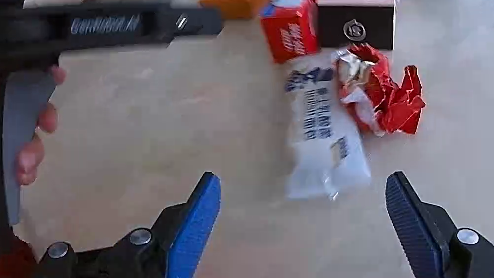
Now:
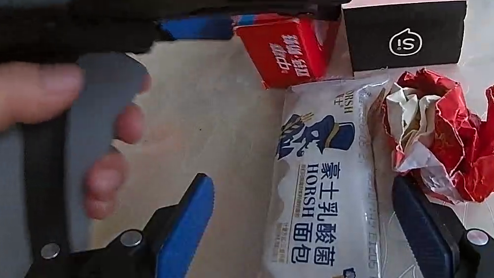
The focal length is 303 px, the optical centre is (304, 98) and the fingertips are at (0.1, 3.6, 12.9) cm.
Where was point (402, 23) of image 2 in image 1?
[351, 17]
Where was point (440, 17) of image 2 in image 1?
[376, 16]
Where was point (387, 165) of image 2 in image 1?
[338, 98]
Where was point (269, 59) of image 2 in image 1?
[278, 41]
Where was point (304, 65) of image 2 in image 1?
[302, 46]
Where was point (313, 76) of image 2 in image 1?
[306, 53]
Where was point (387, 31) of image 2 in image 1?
[342, 22]
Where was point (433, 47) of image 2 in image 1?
[373, 35]
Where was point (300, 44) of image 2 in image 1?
[300, 31]
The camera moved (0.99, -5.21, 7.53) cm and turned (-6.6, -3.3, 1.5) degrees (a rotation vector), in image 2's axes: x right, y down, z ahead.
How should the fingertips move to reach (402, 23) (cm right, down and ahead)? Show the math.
In image 1: (351, 17)
Lens distortion: small
Corrected for the turn = (351, 17) rotated by (6.6, 3.3, -1.5) degrees = (369, -24)
Shift in y = -24 - 23 = -47 px
Pixels from centre = -24 - 98 = -122 px
Depth = (focal length * move down - pixels from centre * move ahead) / shift = (303 * (-5.21) - (-122) * 7.53) / (-47) = (-1578.63 - (-918.66)) / (-47) = -659.97 / (-47) = 14.0 cm
Right of the camera: about 4.8 cm
Down from the camera: about -3.7 cm
From the fingertips = (right, down, depth) - fingertips = (4.8, -3.7, 14.0) - (0.1, 3.6, 12.9) = (4.7, -7.3, 1.1) cm
Between the fingers? no
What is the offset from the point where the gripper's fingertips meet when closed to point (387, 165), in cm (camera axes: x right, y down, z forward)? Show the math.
In image 1: (338, 98)
Lens distortion: small
Corrected for the turn = (338, 98) rotated by (6.6, 3.3, -1.5) degrees = (356, 62)
Shift in y = 62 - 165 = -103 px
Pixels from centre = 62 - 98 = -36 px
Depth = (focal length * move down - pixels from centre * move ahead) / shift = (303 * (-5.21) - (-36) * 7.53) / (-103) = (-1578.63 - (-271.08)) / (-103) = -1307.55 / (-103) = 12.7 cm
Right of the camera: about 3.6 cm
Down from the camera: about 2.9 cm
From the fingertips = (right, down, depth) - fingertips = (3.6, 2.9, 12.7) - (0.1, 3.6, 12.9) = (3.5, -0.7, -0.2) cm
Between the fingers? maybe
